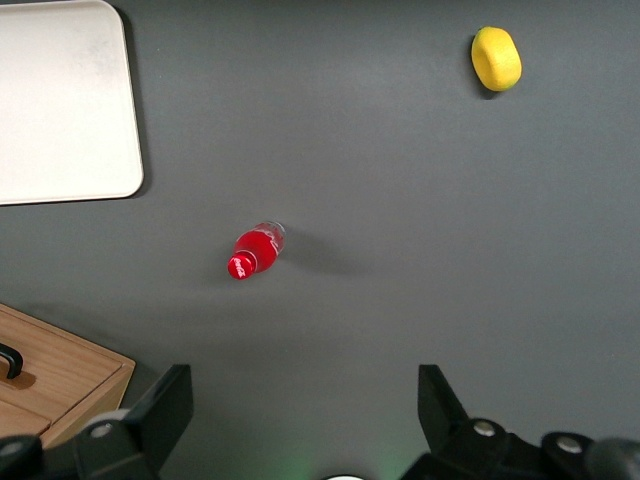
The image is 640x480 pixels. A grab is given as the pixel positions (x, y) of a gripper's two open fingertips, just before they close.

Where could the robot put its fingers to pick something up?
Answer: [[466, 78], [519, 49]]

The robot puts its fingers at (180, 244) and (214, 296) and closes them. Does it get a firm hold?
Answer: No

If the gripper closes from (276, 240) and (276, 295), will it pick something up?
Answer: No

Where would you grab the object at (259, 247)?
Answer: [[231, 238], [271, 273]]

